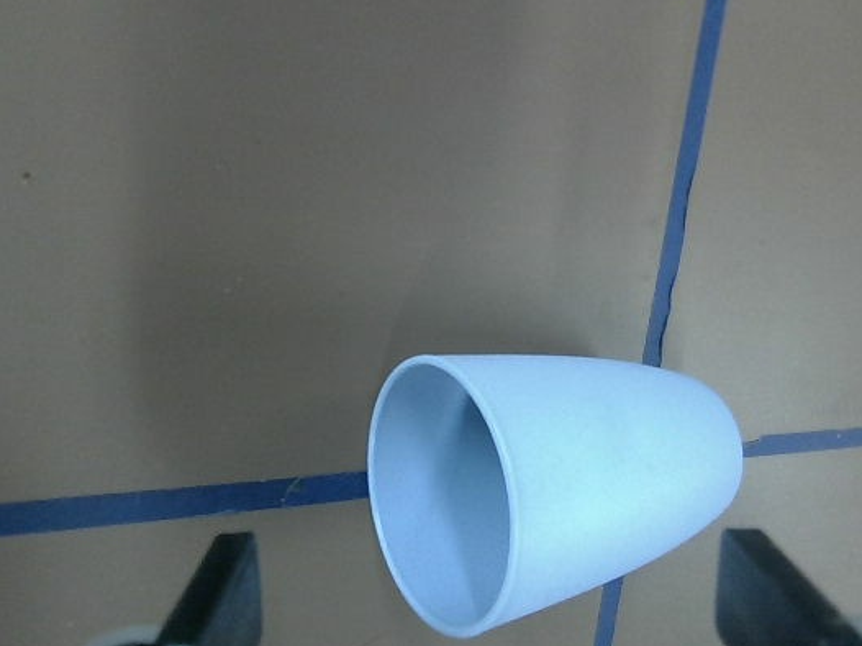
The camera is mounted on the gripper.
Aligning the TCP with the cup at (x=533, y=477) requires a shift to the right.
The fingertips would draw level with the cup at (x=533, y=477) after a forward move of 21 mm.
